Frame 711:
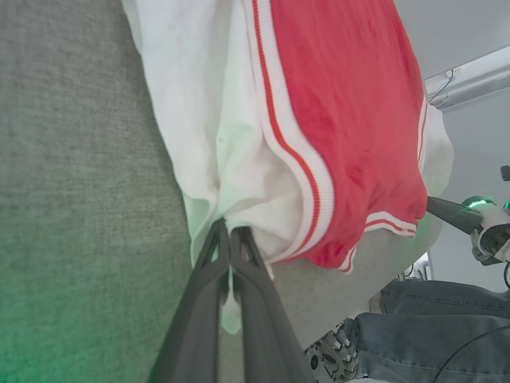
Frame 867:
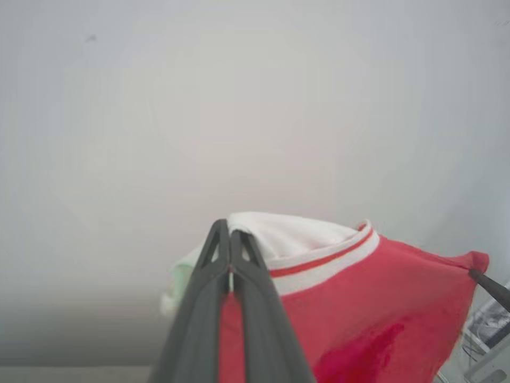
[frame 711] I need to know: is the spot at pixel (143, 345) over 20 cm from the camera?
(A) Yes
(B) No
(B)
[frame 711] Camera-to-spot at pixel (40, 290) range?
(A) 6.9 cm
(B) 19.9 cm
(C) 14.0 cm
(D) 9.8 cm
(A)
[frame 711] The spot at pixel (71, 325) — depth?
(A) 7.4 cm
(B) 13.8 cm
(A)
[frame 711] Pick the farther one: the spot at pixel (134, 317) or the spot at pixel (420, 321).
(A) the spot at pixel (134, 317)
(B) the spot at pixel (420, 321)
(B)
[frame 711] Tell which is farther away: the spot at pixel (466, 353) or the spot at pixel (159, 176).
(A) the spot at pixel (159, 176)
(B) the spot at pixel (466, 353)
(B)
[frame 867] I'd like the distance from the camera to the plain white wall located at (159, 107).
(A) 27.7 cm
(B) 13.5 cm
(A)
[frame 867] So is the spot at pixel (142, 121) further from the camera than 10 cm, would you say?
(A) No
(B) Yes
(B)
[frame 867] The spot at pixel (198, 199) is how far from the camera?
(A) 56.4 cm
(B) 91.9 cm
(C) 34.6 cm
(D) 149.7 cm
(C)
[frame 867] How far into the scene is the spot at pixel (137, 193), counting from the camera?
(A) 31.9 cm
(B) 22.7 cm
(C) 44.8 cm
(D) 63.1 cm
(A)
